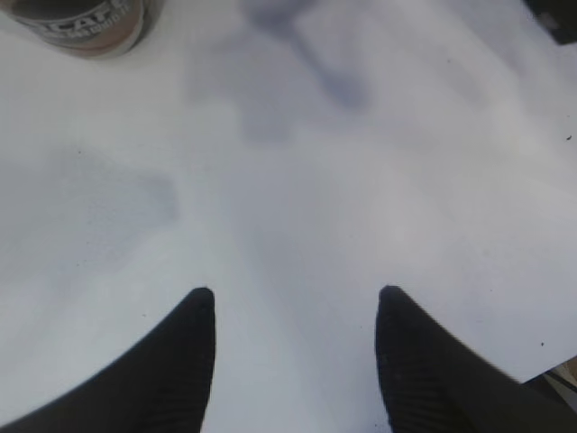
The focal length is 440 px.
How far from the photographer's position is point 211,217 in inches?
9.32

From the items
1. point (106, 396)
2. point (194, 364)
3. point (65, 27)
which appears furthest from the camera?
point (65, 27)

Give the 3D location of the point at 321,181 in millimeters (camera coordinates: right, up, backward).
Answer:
(18, 11, -244)

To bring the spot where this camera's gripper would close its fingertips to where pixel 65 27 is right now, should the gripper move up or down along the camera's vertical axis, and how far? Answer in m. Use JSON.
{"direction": "up", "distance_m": 0.097}

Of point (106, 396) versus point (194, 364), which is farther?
point (194, 364)

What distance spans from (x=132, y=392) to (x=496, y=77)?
0.832 feet

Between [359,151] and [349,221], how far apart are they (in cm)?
4.0

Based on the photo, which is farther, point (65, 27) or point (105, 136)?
point (105, 136)

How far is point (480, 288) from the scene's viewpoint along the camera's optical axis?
0.265 metres

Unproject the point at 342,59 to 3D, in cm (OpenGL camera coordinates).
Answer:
(2.9, 7.6, -24.0)

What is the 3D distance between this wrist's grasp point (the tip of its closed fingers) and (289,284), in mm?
127

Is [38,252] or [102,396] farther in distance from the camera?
[38,252]

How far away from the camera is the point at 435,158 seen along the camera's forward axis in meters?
0.253

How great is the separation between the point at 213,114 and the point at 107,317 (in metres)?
0.119

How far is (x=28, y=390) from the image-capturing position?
9.00 inches

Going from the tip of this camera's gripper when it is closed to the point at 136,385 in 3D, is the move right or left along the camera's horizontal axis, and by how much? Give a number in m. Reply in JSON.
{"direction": "left", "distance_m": 0.027}

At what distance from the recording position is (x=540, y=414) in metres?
0.065

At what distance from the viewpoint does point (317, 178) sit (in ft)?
0.798

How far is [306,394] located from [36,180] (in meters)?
0.183

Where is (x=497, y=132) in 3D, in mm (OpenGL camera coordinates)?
(120, 40, -258)

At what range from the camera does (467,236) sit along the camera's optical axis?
261 mm

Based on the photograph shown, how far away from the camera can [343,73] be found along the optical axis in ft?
0.789

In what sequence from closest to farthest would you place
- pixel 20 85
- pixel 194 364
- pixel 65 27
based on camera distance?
pixel 194 364 → pixel 65 27 → pixel 20 85

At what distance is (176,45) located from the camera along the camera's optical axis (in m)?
0.227

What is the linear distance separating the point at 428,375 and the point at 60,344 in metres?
0.209

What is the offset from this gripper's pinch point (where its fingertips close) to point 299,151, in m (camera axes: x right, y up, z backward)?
(0.004, 0.059, -0.120)

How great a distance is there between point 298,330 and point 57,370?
0.127 metres
